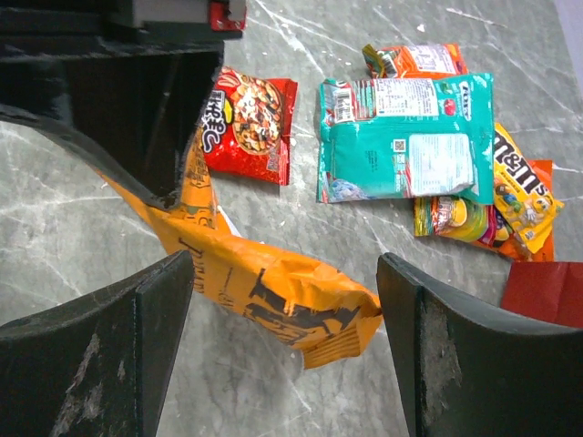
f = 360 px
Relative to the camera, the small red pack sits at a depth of 31.7 cm.
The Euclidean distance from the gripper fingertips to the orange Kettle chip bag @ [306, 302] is 2.5 cm.
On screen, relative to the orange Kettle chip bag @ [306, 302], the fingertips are higher.
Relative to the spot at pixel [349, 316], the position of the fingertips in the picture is higher.
